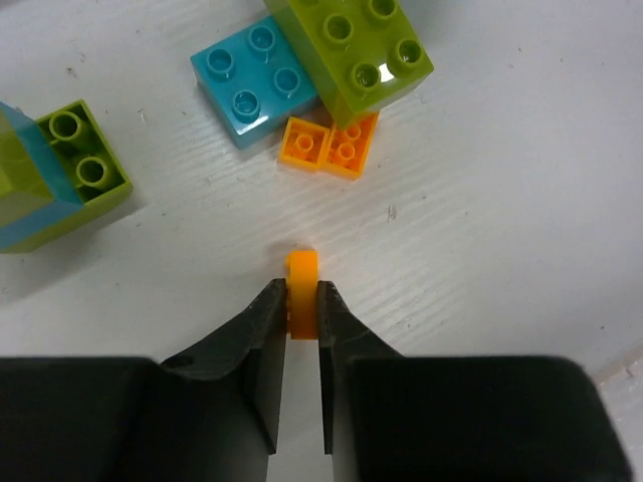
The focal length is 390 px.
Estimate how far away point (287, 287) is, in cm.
14.4
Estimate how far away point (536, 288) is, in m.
0.174
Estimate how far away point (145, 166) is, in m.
0.146
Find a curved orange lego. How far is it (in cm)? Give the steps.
Location: (302, 276)
Edge pixels: (302, 251), (302, 339)
Size in the image = 339 - 251 = 88 px
True size: about 3.2 cm
Depth = focal length * true size / size in the image = 390 * 3.2 / 88 = 14.2 cm
